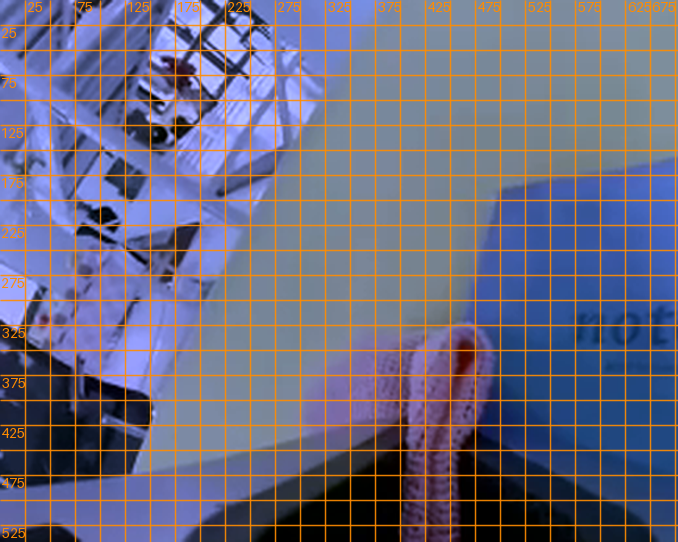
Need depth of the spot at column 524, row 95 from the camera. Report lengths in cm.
I'd estimate 15.9 centimetres.
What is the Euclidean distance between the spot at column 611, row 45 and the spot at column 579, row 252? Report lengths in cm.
Somewhere around 10.9 centimetres.
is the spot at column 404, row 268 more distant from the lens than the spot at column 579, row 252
Yes.
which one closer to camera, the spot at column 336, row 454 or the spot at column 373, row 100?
That's the spot at column 336, row 454.
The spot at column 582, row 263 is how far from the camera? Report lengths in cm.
Roughly 9.6 centimetres from the viewpoint.
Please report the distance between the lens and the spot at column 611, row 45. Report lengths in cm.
Somewhere near 12.8 centimetres.
